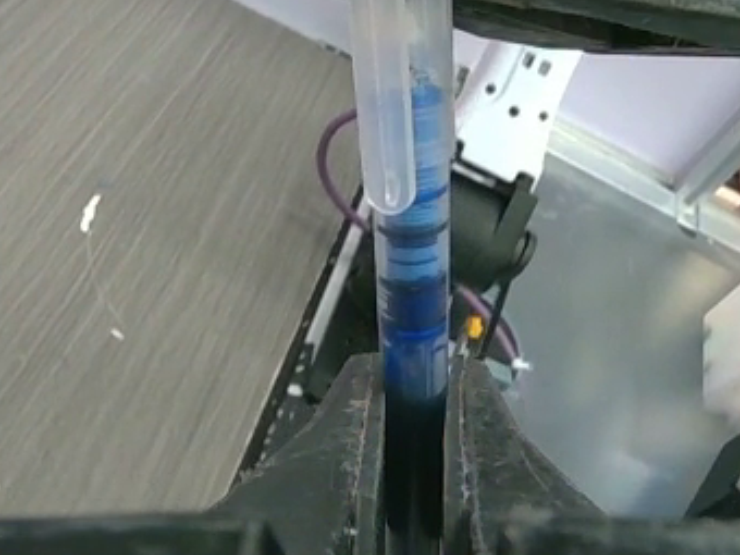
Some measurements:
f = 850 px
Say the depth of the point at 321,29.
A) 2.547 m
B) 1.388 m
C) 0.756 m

C)

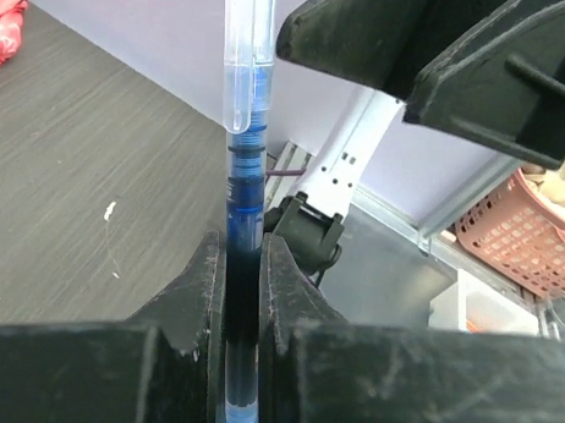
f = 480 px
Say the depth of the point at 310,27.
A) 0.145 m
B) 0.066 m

A)

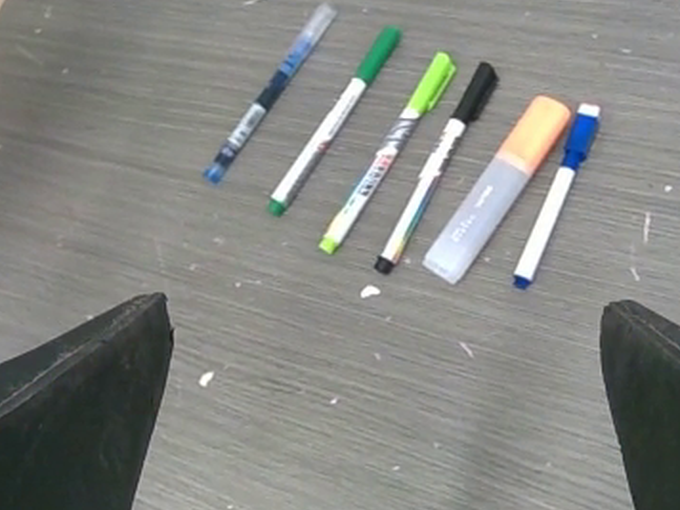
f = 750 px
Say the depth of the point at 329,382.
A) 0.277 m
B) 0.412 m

B)

